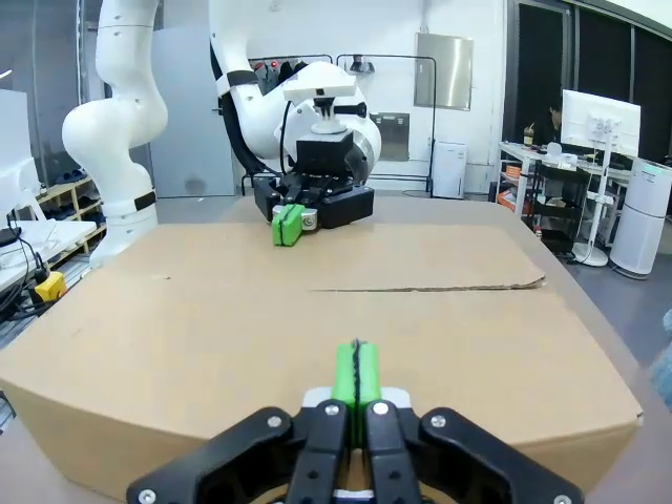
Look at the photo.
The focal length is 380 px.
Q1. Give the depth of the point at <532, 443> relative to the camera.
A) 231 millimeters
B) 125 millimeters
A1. B

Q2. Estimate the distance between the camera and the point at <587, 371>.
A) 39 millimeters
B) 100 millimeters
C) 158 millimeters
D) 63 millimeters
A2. C

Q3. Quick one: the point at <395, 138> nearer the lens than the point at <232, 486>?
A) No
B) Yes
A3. A

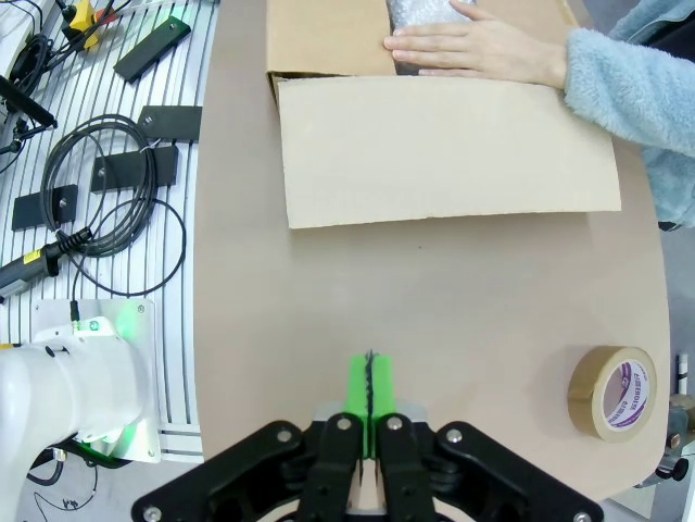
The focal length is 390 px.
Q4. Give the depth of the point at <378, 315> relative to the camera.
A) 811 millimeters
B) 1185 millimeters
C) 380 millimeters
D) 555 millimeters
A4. C

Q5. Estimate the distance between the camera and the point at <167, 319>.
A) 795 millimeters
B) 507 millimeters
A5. B

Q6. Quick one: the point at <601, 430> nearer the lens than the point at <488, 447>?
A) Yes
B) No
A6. B

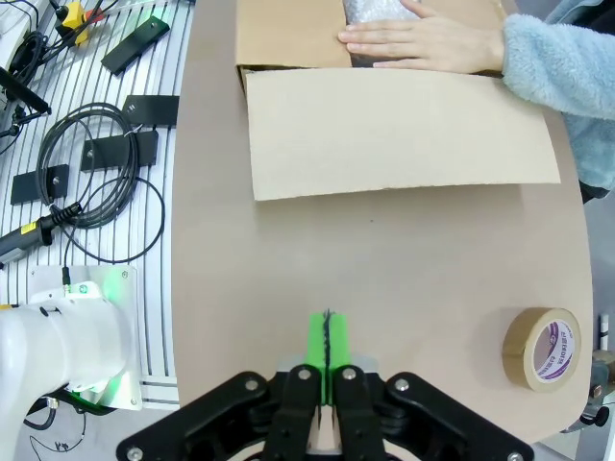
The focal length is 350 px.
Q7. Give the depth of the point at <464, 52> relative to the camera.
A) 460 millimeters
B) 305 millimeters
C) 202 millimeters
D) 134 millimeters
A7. B

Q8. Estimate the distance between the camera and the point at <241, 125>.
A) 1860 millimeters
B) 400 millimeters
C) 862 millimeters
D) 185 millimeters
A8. B

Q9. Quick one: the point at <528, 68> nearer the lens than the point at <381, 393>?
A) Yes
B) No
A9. B

